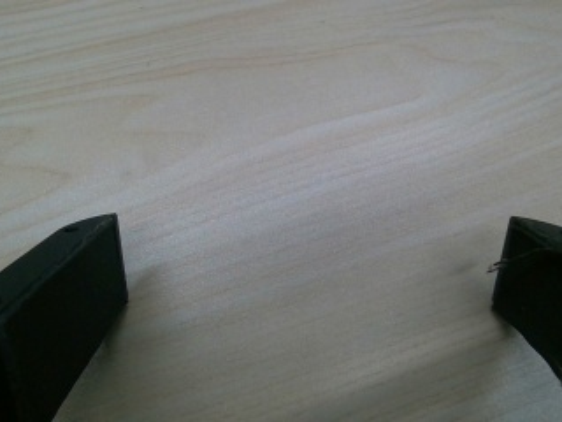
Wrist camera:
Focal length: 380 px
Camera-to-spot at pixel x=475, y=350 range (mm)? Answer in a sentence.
Along the camera's viewing axis, the spot at pixel x=475, y=350 is 119 mm out.
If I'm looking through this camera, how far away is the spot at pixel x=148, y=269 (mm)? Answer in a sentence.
The spot at pixel x=148, y=269 has a depth from the camera of 124 mm.
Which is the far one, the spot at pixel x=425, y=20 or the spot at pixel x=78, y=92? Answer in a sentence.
Between the spot at pixel x=425, y=20 and the spot at pixel x=78, y=92, the more distant from the lens is the spot at pixel x=425, y=20.
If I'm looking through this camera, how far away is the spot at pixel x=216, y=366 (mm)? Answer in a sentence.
From the lens, the spot at pixel x=216, y=366 is about 114 mm away.
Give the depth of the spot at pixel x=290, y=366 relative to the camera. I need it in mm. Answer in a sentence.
The depth of the spot at pixel x=290, y=366 is 115 mm.
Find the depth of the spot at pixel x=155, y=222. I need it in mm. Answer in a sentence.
The photo places the spot at pixel x=155, y=222 at a depth of 130 mm.
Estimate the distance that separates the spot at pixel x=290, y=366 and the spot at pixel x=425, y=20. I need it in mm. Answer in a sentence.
Going straight from the spot at pixel x=290, y=366 to the spot at pixel x=425, y=20 covers 161 mm.
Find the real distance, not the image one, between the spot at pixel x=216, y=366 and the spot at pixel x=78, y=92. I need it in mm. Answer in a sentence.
The real-world distance between the spot at pixel x=216, y=366 and the spot at pixel x=78, y=92 is approximately 119 mm.
